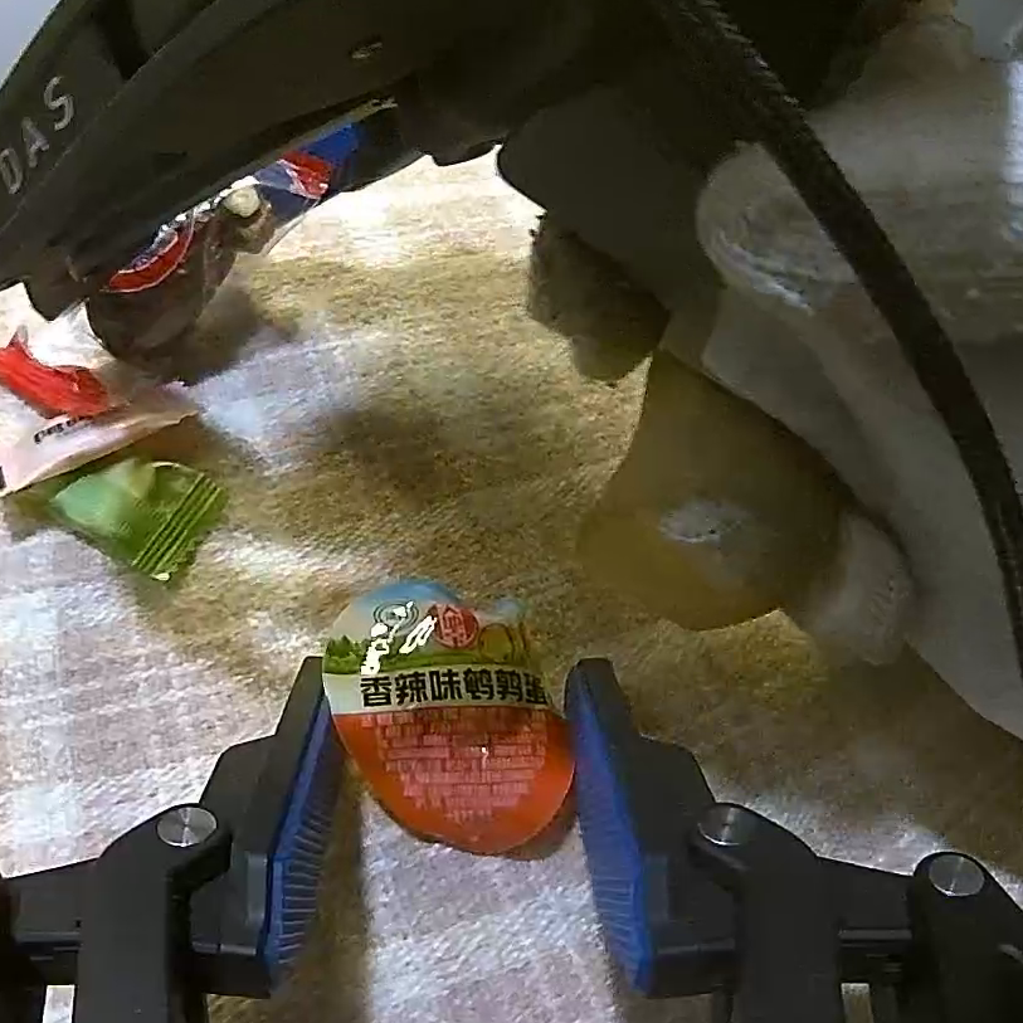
For a robot that picked up the green packet at [131, 508], which way would it carry it to reach the orange egg-shaped snack pack, left or right in the frame?
A) right
B) left
A
To get to the orange egg-shaped snack pack, what vertical direction in the photo does the green packet at [131, 508] need to move in?
A) down
B) up
A
Is the orange egg-shaped snack pack narrow enough to grasp if the fingers open to 8 cm?
A) Yes
B) No
A
Locate the pink packet at [83, 437] first; is the orange egg-shaped snack pack on its left or right side in the image?
A) left
B) right
B
Tell me whether the pink packet at [83, 437] needs to go down or up in the image to reach the orange egg-shaped snack pack.
A) up
B) down
B
Which horizontal direction does the bag at [171, 287] take toward the orange egg-shaped snack pack in this image, right or left?
A) right
B) left
A
Should the bag at [171, 287] go down or up in the frame in order to reach the green packet at [131, 508]?
A) down
B) up
A
